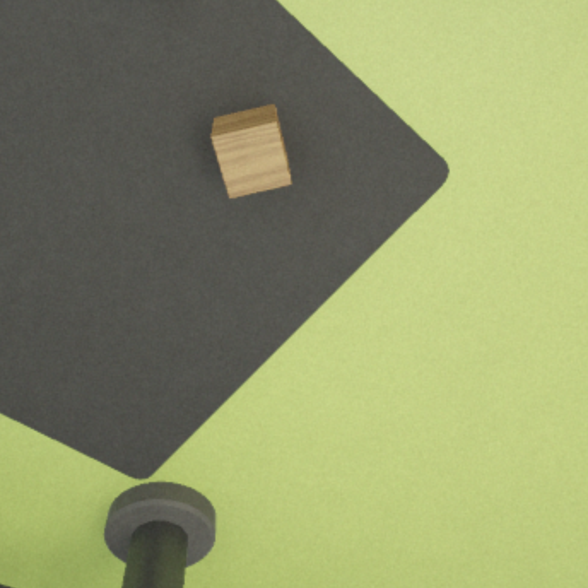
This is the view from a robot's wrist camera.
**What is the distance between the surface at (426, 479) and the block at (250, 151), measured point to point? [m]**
About 0.328 meters.

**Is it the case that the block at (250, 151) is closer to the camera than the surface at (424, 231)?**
yes

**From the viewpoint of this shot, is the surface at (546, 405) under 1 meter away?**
yes

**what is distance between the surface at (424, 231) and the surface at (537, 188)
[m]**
Best guess: 0.075 meters.

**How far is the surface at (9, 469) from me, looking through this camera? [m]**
Maybe 0.508 meters.

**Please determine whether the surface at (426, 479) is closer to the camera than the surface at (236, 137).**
no

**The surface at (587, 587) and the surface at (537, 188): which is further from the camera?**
Probably the surface at (587, 587).

